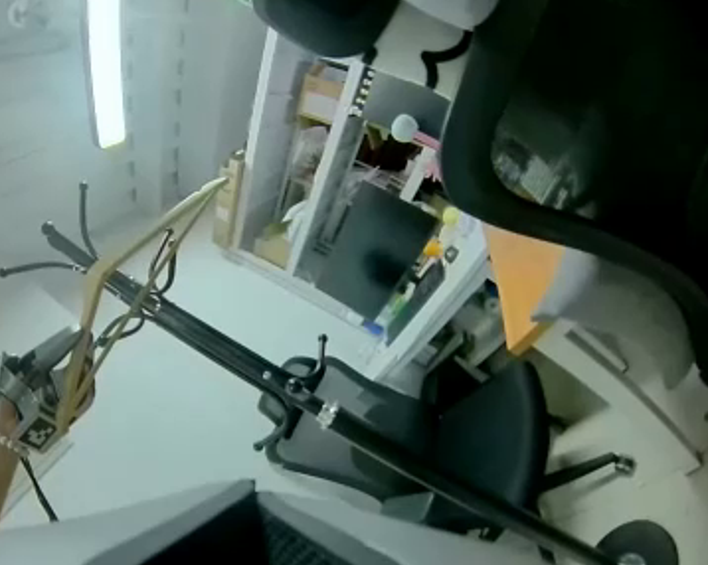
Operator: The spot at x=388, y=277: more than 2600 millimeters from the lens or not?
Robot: no
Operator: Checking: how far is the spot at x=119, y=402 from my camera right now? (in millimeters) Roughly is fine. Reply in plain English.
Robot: Looking through the camera, the spot at x=119, y=402 is about 789 millimeters away.
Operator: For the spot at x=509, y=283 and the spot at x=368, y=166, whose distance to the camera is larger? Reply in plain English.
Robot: Of the spot at x=509, y=283 and the spot at x=368, y=166, the camera is farther from the spot at x=368, y=166.
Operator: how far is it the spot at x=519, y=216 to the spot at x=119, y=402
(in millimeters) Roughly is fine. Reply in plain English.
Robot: The real-world distance between the spot at x=519, y=216 and the spot at x=119, y=402 is approximately 1197 millimeters.
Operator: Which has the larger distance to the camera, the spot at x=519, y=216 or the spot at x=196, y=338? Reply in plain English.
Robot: Of the spot at x=519, y=216 and the spot at x=196, y=338, the more distant from the viewpoint is the spot at x=196, y=338.
